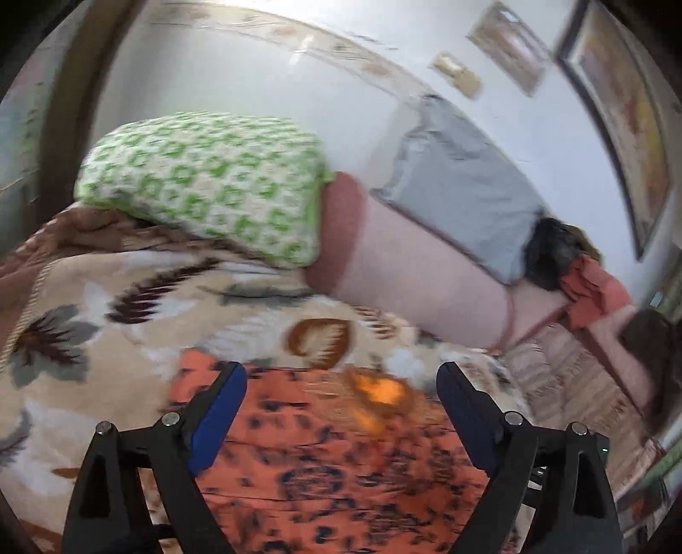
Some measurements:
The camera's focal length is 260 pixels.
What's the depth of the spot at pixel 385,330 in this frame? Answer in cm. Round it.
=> 57 cm
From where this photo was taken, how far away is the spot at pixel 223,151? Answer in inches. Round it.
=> 15 in
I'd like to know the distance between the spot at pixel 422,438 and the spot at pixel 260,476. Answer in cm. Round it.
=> 26 cm
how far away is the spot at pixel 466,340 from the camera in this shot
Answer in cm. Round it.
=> 76 cm
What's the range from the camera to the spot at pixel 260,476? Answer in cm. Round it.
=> 19 cm
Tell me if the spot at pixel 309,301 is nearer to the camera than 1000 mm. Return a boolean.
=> true
